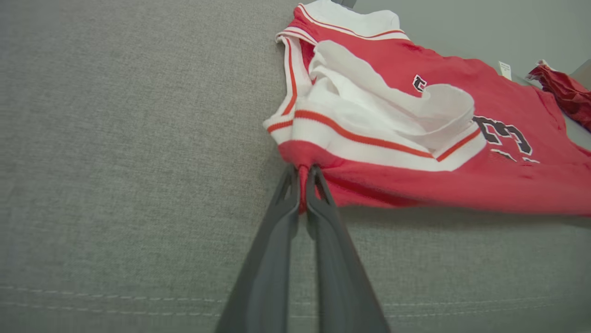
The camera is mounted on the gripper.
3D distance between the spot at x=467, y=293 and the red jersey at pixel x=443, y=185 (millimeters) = 78
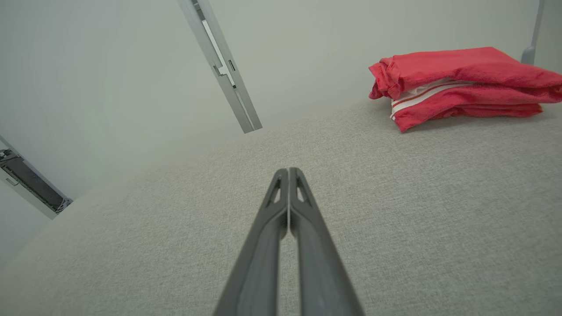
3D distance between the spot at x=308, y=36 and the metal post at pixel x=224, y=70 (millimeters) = 294
